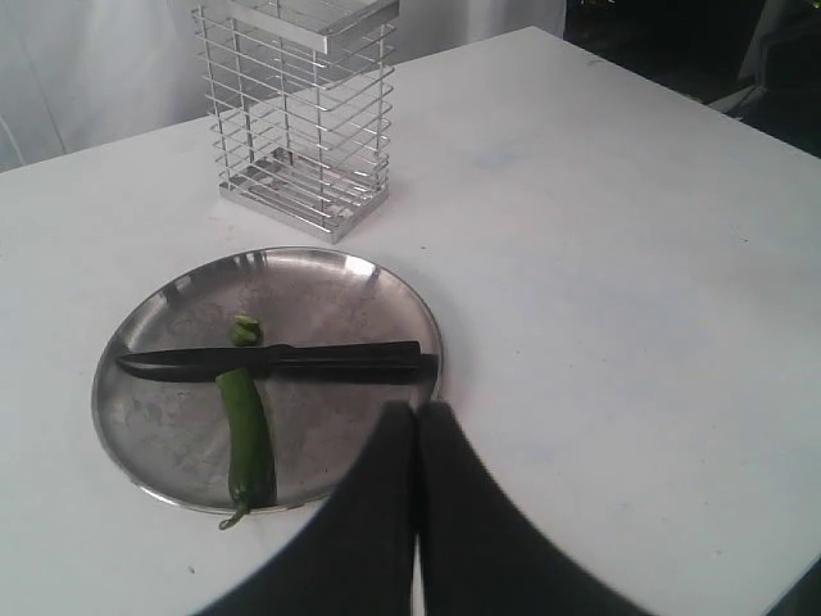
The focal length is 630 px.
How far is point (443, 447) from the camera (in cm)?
9.6
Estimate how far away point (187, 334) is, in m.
0.521
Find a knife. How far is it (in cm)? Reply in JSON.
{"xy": [375, 359], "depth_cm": 48.8}
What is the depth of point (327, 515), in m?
0.079
